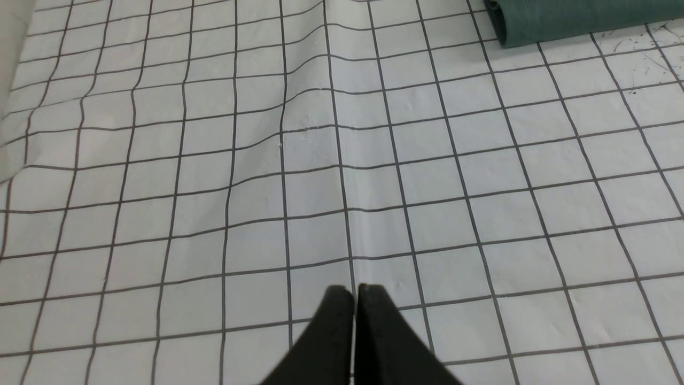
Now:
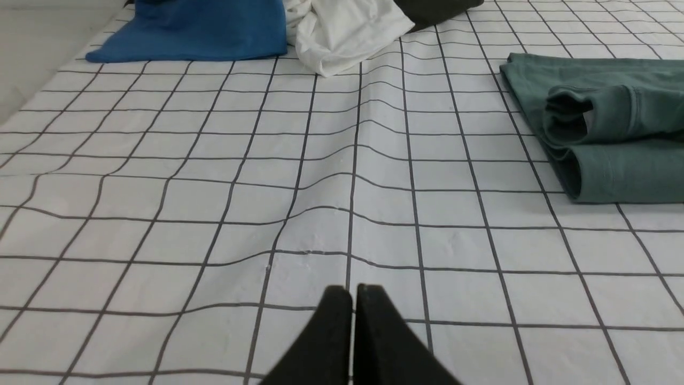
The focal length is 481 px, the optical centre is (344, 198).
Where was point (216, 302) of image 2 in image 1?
[251, 176]
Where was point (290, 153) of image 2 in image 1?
[273, 39]
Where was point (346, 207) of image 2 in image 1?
[328, 86]
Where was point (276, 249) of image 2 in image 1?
[282, 130]
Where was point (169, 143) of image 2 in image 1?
[169, 47]
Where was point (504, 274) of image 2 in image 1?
[449, 118]
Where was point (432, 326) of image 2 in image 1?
[400, 167]
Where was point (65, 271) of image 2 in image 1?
[135, 171]
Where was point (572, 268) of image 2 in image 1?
[498, 105]
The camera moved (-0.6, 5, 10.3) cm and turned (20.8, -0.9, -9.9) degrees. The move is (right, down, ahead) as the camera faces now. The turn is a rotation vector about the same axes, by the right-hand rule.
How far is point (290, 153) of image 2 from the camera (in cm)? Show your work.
In image 1: (273, 39)
Lens distortion: small
Without the rotation = (273, 39) rotated by (-20.8, 0.9, 9.9) degrees = (296, 210)
Shift in y = 210 - 153 = 57 px
Pixels from centre = 210 - 198 = 12 px
Depth = (focal length * move down - pixels from centre * move ahead) / shift = (481 * 5 - 12 * 10.3) / 57 = (2405 - 123.6) / 57 = 2281.4 / 57 = 40.0 cm
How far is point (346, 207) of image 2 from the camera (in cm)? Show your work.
In image 1: (328, 86)
Lens distortion: small
Without the rotation = (328, 86) rotated by (-20.8, 0.9, 9.9) degrees = (340, 262)
Shift in y = 262 - 207 = 55 px
Pixels from centre = 262 - 198 = 64 px
Depth = (focal length * move down - pixels from centre * move ahead) / shift = (481 * 5 - 64 * 10.3) / 55 = (2405 - 659.2) / 55 = 1745.8 / 55 = 31.7 cm
